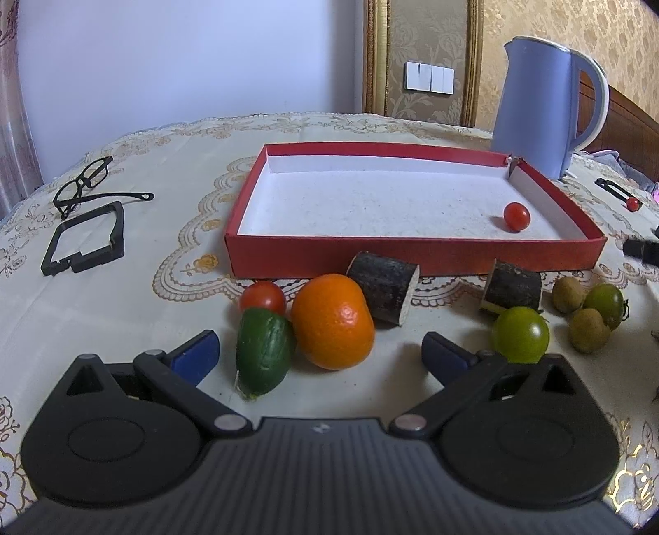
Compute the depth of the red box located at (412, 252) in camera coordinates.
Approximately 18.2cm
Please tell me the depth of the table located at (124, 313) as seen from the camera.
Approximately 16.6cm
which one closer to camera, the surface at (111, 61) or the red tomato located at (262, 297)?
The red tomato located at (262, 297)
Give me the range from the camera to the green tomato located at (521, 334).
Approximately 12.4cm
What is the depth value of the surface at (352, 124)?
Approximately 53.5cm
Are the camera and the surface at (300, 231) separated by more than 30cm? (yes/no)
No
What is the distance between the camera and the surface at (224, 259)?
Approximately 21.1cm
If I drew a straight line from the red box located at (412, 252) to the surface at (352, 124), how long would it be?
Approximately 43.2cm
